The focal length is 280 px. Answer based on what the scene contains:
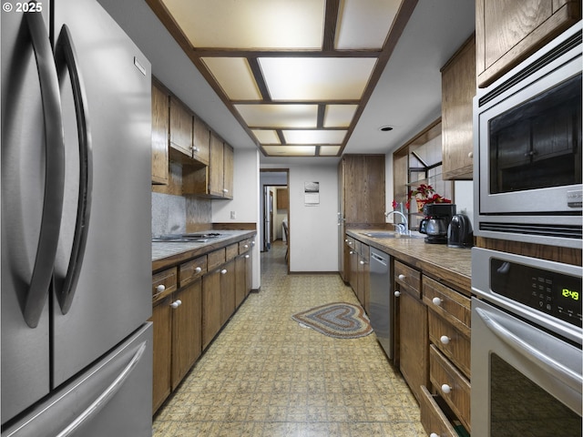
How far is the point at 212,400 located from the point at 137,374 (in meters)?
0.94

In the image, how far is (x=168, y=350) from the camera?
60.3 inches

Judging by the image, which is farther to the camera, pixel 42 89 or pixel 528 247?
pixel 528 247

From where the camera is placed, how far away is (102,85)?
740mm

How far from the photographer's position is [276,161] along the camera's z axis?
4965mm

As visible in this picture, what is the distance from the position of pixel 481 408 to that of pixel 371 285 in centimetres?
164

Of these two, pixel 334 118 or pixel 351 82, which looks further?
pixel 334 118

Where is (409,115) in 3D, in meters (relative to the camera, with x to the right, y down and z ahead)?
(1.14, -1.00, 2.67)

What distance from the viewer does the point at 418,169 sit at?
3654mm

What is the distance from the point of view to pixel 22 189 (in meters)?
0.51

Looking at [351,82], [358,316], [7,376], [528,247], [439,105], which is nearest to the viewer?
[7,376]

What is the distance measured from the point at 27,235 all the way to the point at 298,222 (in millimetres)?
4816

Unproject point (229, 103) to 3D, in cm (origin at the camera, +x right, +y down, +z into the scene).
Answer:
(-54, -100, 239)

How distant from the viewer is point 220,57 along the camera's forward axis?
5.65 feet

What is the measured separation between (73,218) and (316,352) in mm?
2042

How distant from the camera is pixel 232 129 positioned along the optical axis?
3152mm

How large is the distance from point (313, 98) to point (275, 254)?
19.6ft

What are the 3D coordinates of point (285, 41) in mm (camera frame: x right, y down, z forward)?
(-34, -1009, 1578)

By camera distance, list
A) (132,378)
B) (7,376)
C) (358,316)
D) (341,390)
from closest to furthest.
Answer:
1. (7,376)
2. (132,378)
3. (341,390)
4. (358,316)

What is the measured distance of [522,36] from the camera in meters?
0.72

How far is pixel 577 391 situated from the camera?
1.73ft

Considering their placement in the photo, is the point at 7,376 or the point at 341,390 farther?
the point at 341,390

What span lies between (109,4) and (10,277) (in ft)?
4.54
